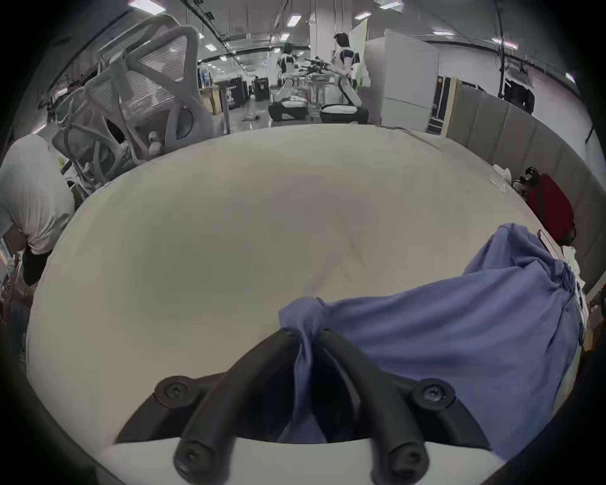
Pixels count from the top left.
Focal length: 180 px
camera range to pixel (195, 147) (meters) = 0.484
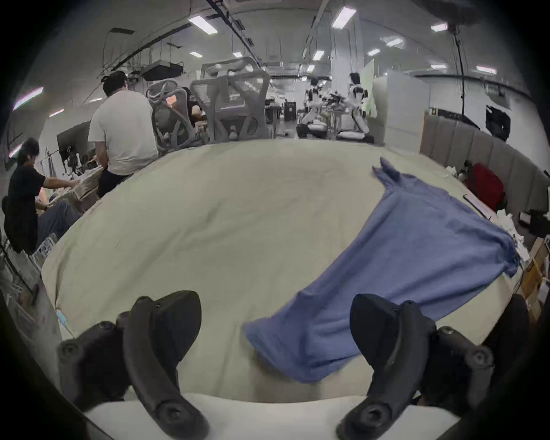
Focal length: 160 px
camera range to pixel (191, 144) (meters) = 1.357
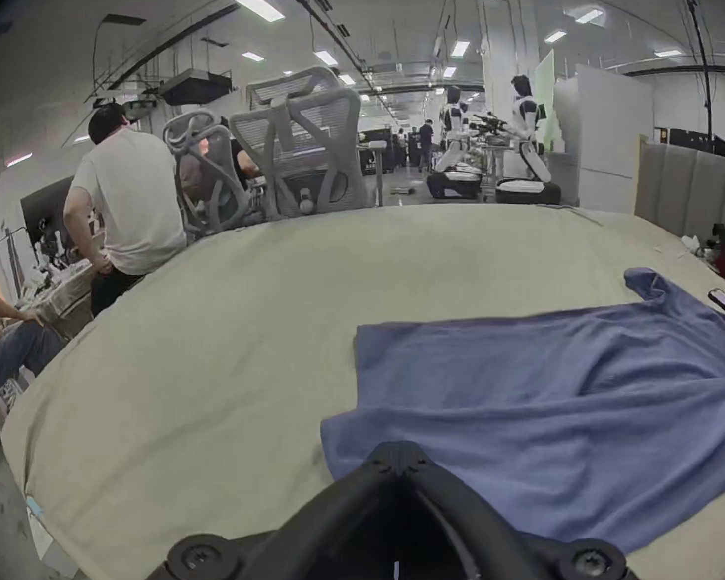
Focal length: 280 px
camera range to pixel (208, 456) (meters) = 0.207
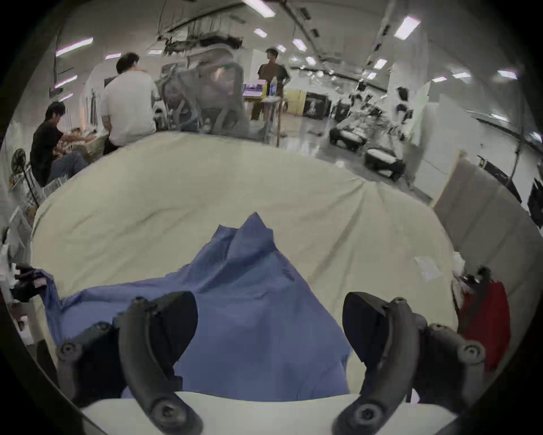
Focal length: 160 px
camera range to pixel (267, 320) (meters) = 0.207
